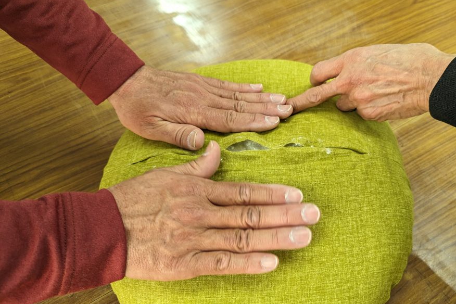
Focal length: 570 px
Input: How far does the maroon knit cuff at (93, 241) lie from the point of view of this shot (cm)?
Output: 52.3cm
